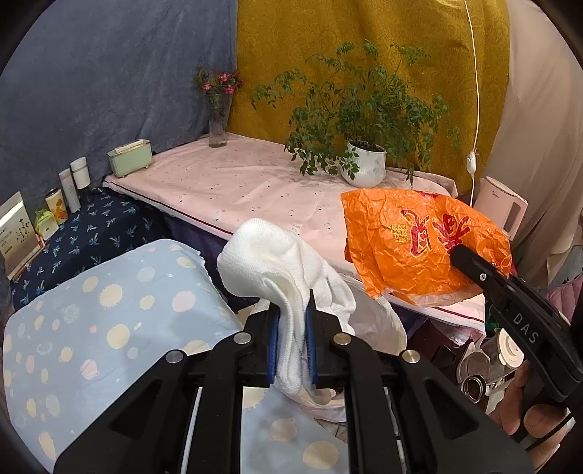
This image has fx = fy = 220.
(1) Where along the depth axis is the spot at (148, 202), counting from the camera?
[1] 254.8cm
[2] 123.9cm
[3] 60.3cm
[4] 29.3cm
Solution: 3
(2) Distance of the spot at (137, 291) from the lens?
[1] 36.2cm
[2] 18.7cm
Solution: 1
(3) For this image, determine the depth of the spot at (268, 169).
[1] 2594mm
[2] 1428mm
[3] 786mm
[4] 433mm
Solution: 3
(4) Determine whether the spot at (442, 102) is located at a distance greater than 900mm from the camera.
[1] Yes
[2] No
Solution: 2
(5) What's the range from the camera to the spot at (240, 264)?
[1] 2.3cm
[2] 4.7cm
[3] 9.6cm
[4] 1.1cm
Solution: 3
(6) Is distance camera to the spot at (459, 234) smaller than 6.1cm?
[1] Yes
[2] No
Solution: 2
